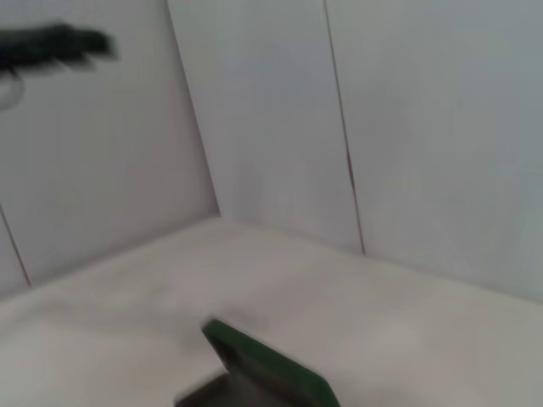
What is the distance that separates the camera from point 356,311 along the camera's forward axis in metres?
0.611

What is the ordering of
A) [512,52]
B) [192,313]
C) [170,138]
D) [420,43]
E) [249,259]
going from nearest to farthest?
[512,52], [420,43], [192,313], [249,259], [170,138]

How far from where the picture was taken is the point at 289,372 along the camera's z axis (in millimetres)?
397

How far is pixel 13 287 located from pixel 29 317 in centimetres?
13.7

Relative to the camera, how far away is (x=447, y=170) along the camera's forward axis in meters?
0.592

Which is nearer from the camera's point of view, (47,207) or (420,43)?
(420,43)

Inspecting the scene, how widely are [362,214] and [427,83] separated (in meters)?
0.225

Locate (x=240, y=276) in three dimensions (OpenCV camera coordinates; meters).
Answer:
(-0.056, 0.109, 0.774)

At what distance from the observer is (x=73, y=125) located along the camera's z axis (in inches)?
35.67

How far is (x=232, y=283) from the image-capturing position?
753 mm

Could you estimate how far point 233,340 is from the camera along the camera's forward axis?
1.487 ft

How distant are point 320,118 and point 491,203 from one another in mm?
277

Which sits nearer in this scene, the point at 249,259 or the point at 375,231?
the point at 375,231

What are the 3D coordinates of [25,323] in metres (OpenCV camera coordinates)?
(-0.368, 0.174, 0.756)

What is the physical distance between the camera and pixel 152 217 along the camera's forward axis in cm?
103.2

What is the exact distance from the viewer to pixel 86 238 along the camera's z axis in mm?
952

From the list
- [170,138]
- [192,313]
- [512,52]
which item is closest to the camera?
[512,52]

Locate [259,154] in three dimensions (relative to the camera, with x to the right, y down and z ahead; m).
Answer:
(-0.032, -0.088, 0.905)

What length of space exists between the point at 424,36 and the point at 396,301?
30.4cm

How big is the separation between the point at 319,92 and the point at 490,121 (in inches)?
10.35

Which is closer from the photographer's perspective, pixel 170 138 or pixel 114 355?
pixel 114 355

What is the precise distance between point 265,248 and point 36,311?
369 millimetres

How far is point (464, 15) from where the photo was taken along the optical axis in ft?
1.682
